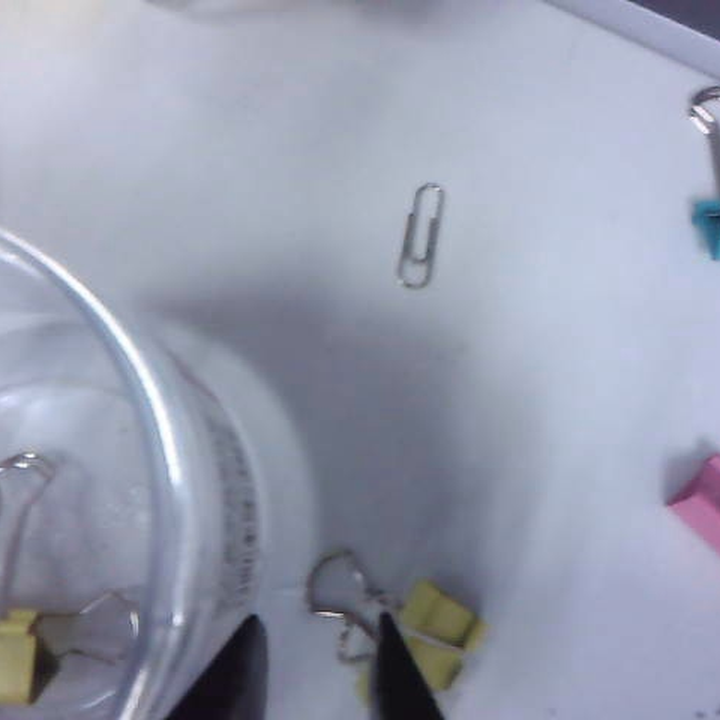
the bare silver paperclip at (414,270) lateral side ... Right
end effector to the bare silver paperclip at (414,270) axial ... 9.2 cm
